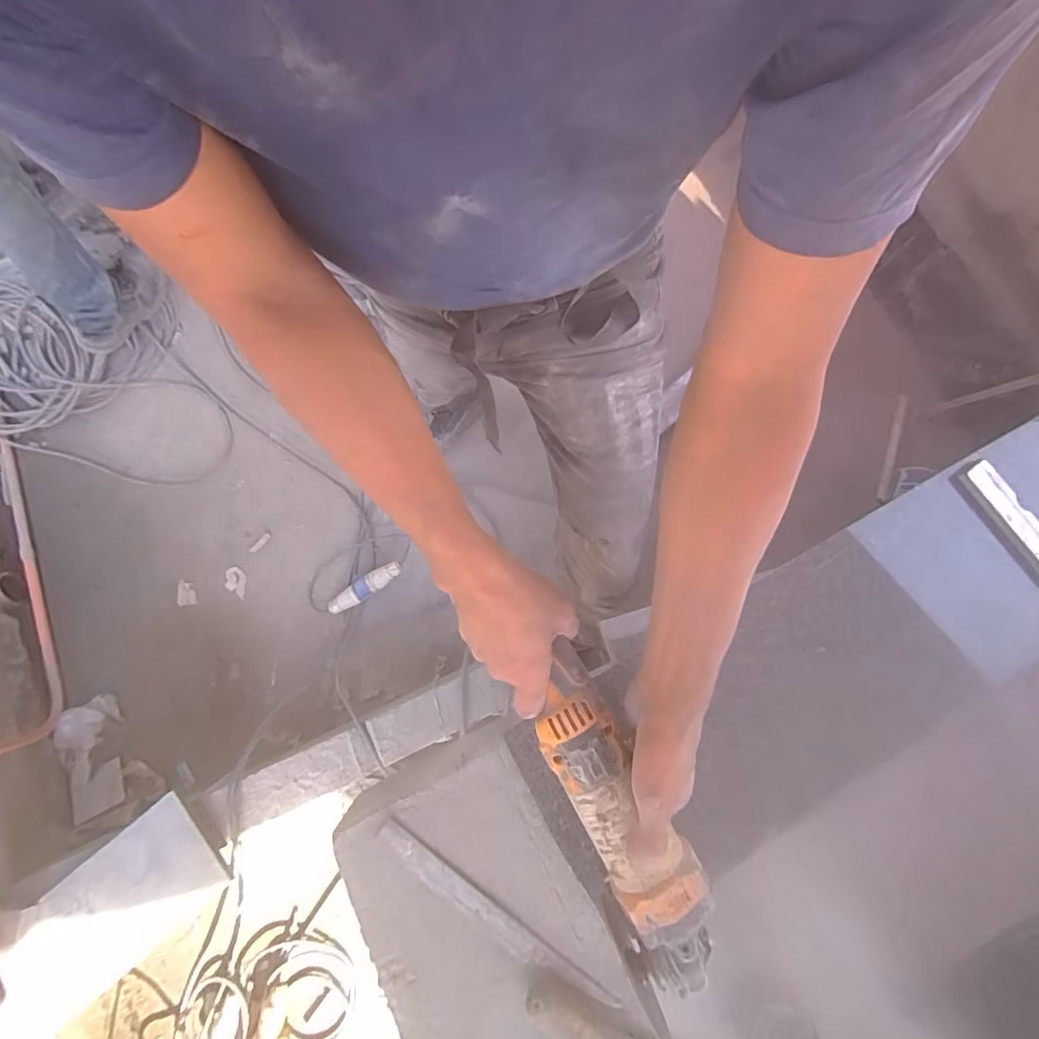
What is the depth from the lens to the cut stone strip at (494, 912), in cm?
49.3
